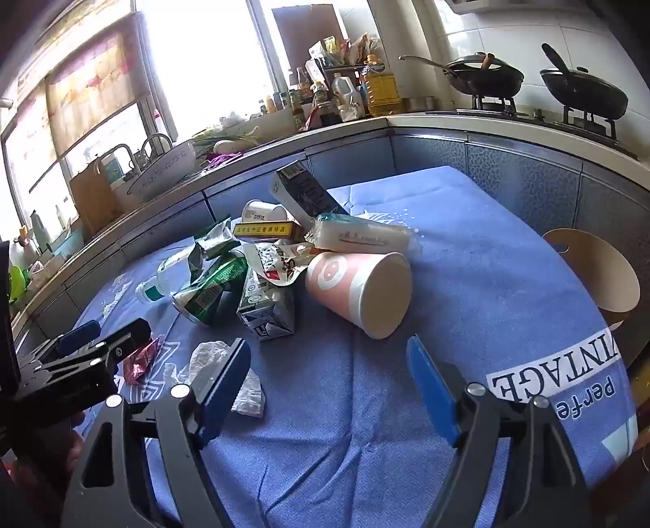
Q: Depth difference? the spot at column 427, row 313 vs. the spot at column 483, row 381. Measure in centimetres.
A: The spot at column 427, row 313 is 6.7 cm farther back.
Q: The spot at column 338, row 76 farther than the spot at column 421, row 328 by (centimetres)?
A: I'd say 76.4 cm.
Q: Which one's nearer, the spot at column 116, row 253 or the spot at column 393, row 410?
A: I'd say the spot at column 393, row 410.
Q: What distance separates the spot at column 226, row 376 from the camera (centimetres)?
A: It's 8.5 cm away.
